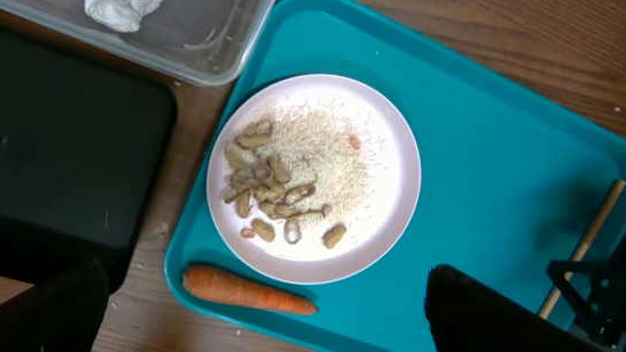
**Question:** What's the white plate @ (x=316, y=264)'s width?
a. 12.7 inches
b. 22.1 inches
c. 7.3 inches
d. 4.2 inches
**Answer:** c. 7.3 inches

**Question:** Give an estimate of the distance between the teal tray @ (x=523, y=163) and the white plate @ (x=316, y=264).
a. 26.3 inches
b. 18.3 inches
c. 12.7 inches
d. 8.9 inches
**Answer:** d. 8.9 inches

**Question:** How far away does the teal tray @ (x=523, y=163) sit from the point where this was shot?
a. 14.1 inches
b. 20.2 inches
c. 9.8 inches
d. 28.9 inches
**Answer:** a. 14.1 inches

